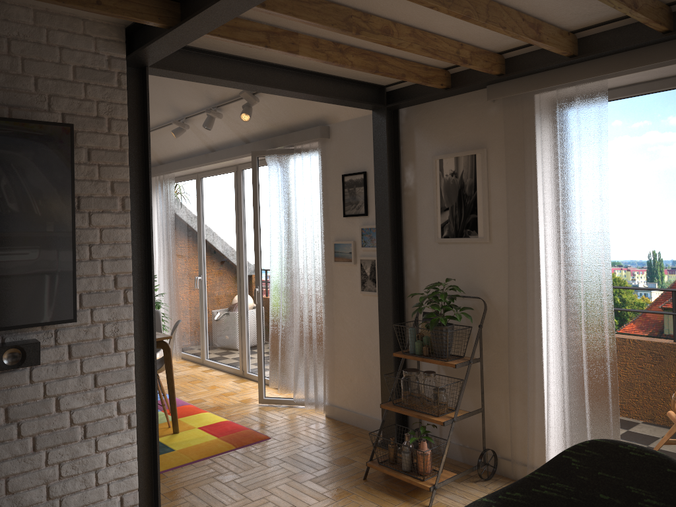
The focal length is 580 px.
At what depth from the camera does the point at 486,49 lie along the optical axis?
326cm

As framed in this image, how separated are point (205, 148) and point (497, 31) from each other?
4088mm

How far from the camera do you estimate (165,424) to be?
465 centimetres

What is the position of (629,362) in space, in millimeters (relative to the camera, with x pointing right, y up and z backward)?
(1597, -731, -3204)

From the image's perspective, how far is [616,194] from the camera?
128 inches

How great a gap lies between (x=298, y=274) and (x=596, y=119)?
270cm

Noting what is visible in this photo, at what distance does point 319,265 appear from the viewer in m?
4.80

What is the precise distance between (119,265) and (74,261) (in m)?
0.23

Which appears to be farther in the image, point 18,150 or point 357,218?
point 357,218

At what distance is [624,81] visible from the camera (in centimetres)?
310

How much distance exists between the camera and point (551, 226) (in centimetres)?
323

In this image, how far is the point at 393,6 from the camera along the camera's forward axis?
2600mm

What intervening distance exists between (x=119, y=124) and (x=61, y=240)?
1.98 feet

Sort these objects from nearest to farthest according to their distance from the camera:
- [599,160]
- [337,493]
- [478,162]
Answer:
[599,160], [337,493], [478,162]

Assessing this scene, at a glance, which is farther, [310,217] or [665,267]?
[310,217]

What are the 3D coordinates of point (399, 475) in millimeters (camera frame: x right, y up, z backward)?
(353, -1414, -3349)

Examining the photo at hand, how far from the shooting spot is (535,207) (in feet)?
10.9

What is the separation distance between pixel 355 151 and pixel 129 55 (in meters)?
2.09

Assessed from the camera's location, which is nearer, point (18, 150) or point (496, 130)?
point (18, 150)

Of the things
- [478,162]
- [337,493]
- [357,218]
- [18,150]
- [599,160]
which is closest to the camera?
[18,150]

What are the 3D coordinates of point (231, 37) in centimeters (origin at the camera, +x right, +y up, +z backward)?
(-48, 86, -261)

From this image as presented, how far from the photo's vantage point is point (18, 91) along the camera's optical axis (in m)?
2.42

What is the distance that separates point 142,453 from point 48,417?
0.59 meters
